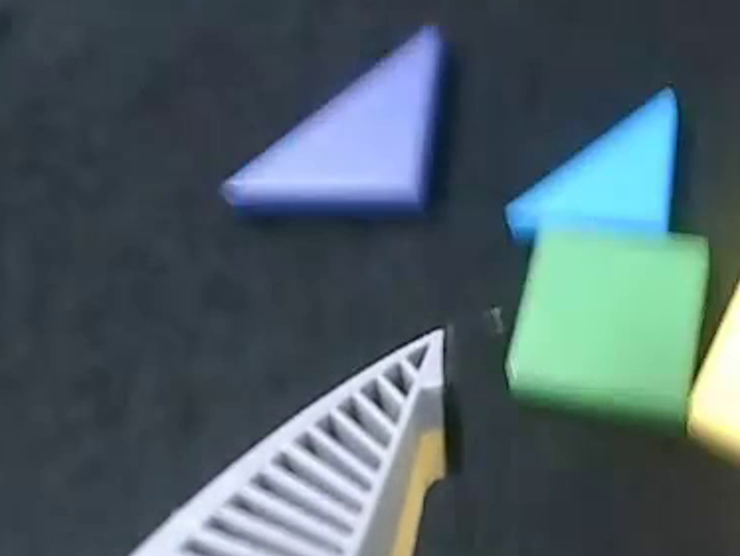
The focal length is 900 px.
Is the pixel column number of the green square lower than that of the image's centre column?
no
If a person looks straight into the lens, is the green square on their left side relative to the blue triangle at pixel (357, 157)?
yes
